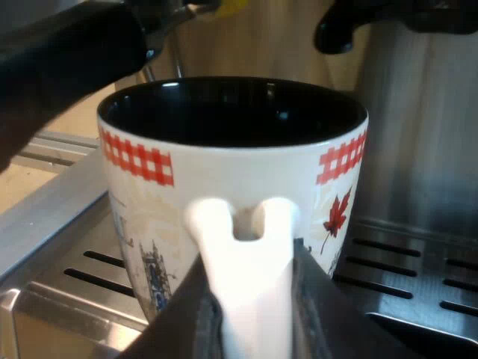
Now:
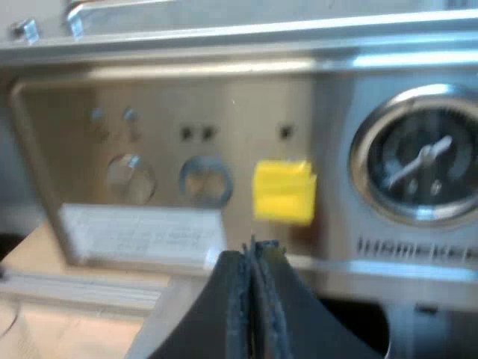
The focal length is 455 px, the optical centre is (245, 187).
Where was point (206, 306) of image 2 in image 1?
on the gripper
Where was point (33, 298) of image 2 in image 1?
out of view
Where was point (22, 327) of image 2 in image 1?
out of view
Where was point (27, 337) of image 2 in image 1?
out of view
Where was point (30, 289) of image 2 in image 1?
out of view
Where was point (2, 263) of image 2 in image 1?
out of view
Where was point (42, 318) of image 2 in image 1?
out of view
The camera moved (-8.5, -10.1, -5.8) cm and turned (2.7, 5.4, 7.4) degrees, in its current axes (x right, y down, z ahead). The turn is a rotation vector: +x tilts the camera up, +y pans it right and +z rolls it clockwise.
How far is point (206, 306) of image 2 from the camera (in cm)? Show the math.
Same point in image 1: it moves with the camera, so can't triangulate
Depth by eye ≈ 9.1 cm
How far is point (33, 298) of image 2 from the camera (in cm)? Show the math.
Same point in image 1: out of view, so can't triangulate
Depth by eye ≈ 52.0 cm
